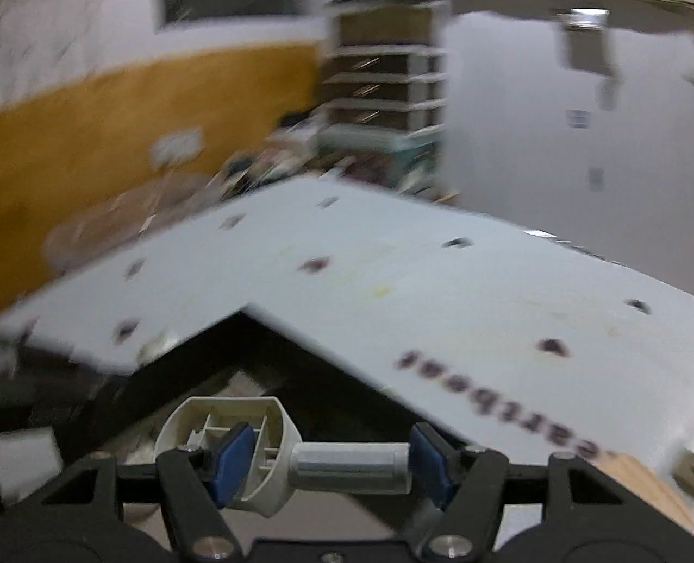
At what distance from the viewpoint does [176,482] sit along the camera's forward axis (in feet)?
0.23

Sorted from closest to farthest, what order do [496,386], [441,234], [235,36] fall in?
[496,386] < [441,234] < [235,36]

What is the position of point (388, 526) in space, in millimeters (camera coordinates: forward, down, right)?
(210, 146, 26)

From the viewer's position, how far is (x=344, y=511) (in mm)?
221

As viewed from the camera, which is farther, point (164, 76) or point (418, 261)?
point (164, 76)

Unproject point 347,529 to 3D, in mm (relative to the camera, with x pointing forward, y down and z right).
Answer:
(210, 148, 1)

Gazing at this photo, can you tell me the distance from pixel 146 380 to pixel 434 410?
0.702ft

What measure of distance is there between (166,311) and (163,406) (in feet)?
0.60

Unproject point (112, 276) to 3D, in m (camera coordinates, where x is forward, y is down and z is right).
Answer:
(0.513, -0.015, -0.336)

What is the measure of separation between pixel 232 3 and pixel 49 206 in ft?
3.08

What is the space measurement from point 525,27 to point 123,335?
1.29 metres

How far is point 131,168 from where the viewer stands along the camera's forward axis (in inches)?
42.56

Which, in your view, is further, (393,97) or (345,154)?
(345,154)

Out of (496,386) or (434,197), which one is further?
(434,197)

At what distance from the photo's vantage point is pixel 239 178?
1.17m

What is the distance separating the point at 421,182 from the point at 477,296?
976 mm

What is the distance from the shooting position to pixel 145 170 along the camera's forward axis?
1.12 m

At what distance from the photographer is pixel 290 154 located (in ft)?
4.55

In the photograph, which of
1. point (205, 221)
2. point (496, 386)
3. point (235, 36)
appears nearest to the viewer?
point (496, 386)

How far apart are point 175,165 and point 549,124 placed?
3.880ft

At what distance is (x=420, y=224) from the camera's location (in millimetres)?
597

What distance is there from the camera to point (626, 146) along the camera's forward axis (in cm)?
93.7

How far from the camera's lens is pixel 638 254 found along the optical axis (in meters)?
1.01
